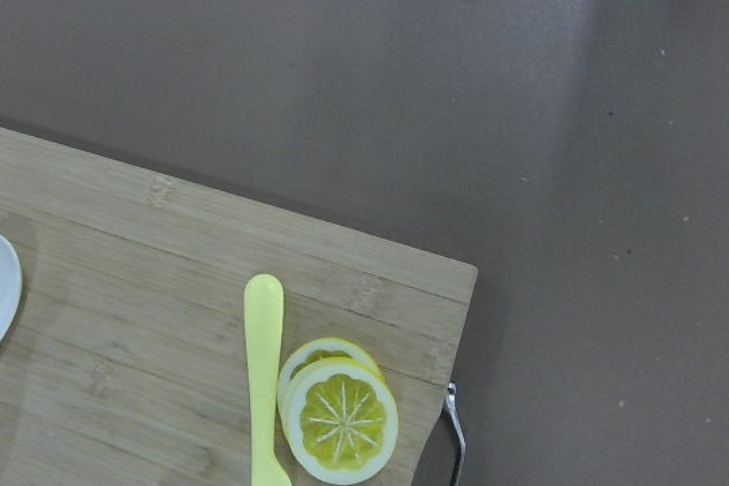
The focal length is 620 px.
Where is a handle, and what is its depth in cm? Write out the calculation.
Location: (262, 296)
Opposite edges: (263, 275), (263, 457)
Apparent size = 457 - 275 = 182 px
Actual size ~ 9.4 cm
Distance from the camera = focal length * actual size / apparent size = 620 * 9.4 / 182 = 32.0 cm
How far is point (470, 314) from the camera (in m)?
0.343
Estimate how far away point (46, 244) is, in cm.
37.2
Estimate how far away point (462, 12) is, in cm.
36.4
